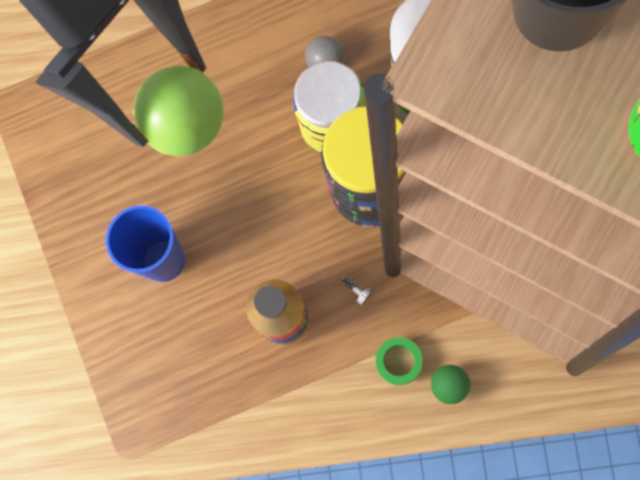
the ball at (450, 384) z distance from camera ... 1065 mm.
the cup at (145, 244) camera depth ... 1142 mm.
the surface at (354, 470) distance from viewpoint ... 1971 mm.
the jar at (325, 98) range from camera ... 1073 mm.
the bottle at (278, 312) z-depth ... 1015 mm.
